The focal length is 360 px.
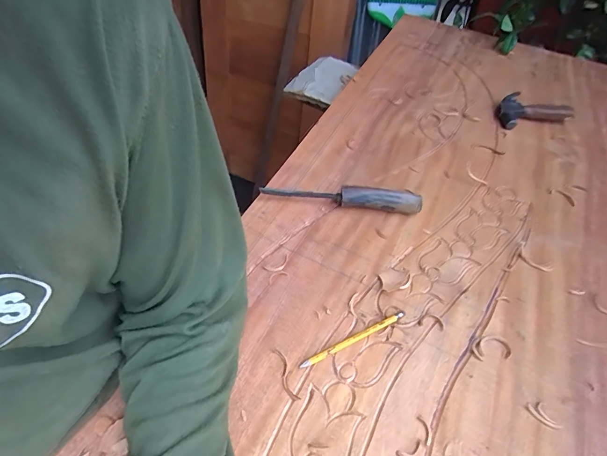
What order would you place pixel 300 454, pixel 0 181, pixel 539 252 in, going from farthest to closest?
pixel 539 252 > pixel 300 454 > pixel 0 181

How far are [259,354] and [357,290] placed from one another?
0.489ft

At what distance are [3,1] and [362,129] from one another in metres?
0.60

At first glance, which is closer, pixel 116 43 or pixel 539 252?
pixel 116 43

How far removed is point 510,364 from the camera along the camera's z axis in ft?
1.39

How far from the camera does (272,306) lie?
451 millimetres

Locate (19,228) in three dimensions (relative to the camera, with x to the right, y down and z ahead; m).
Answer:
(-0.140, 0.000, 0.178)

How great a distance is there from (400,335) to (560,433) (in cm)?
18.6

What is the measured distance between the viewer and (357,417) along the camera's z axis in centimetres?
37.7

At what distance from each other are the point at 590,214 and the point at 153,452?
0.69 metres

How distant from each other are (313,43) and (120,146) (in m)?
1.28

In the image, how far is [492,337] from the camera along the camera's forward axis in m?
0.44

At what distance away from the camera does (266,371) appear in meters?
0.40

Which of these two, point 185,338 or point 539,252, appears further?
point 539,252

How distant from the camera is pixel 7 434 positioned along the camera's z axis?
26.0 centimetres

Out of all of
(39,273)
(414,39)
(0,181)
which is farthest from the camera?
(414,39)

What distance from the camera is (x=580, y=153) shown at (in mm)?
671

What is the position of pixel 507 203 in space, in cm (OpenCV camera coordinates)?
(33.5, -4.0, 59.1)

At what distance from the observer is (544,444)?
37.3cm

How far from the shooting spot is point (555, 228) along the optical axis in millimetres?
565

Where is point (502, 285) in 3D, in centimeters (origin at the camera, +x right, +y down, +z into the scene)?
(27.2, 7.9, 49.0)

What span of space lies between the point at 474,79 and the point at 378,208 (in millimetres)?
504

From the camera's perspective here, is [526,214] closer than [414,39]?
Yes
